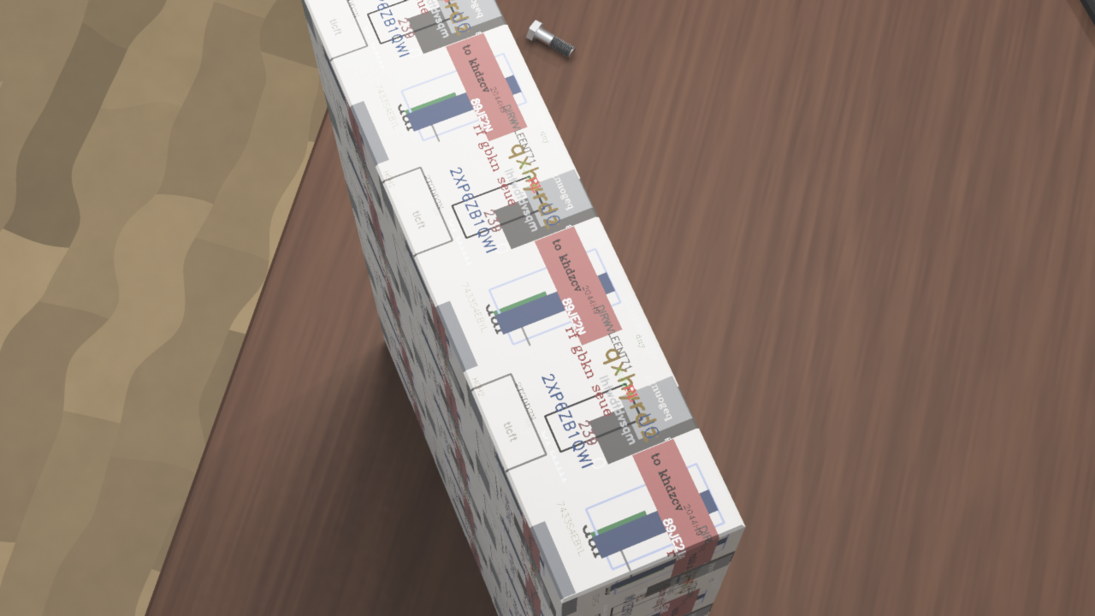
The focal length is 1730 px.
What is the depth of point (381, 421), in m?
0.76
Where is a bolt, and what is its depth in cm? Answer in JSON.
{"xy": [549, 38], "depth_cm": 82.5}
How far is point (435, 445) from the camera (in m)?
0.70
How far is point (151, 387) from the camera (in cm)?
145.6
